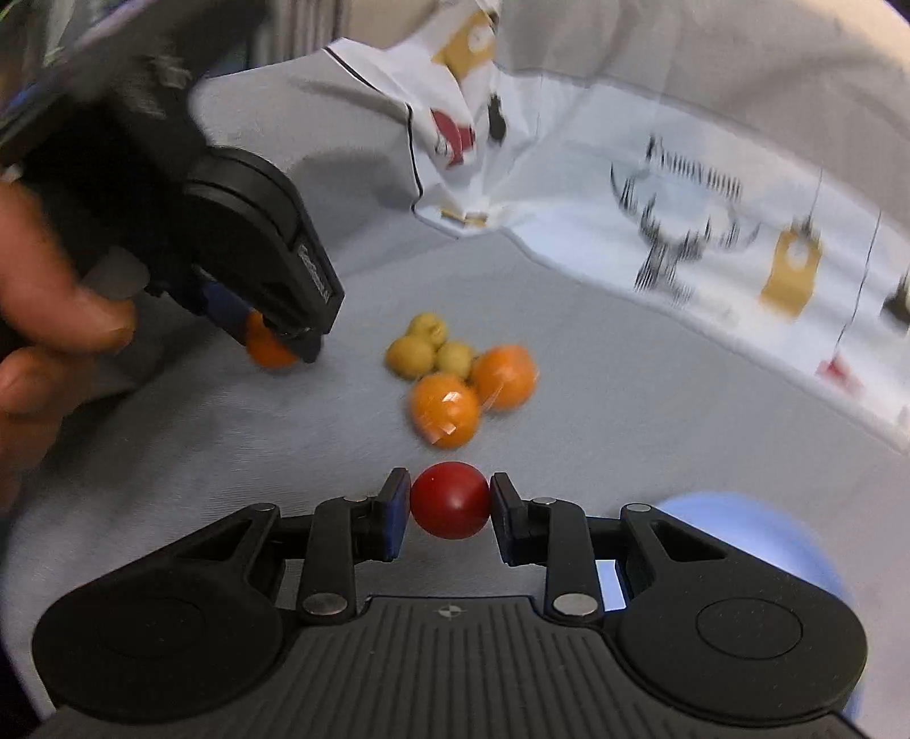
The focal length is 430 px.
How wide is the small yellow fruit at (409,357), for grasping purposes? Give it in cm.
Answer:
3.1
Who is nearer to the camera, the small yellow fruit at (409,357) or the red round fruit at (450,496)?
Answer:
red round fruit
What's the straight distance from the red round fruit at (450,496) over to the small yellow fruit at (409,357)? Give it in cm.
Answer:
14.4
